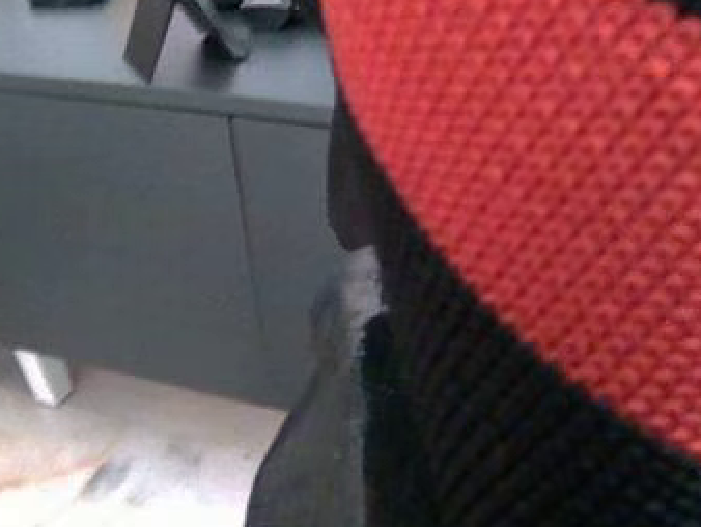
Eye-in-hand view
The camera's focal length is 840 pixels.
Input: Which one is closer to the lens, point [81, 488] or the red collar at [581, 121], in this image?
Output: Of the two, point [81, 488] and the red collar at [581, 121], the one nearest the camera is the red collar at [581, 121].
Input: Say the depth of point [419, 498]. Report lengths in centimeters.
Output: Relative to the camera, point [419, 498] sits at a depth of 6.0 centimeters.
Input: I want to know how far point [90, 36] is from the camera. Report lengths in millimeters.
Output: The camera sees point [90, 36] at a depth of 673 millimeters.
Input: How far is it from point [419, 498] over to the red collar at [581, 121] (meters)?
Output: distance from point [419, 498] to the red collar at [581, 121] is roughly 0.029 meters
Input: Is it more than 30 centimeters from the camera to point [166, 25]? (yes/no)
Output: yes
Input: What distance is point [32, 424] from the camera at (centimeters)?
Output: The z-distance from the camera to point [32, 424] is 106.3 centimeters.
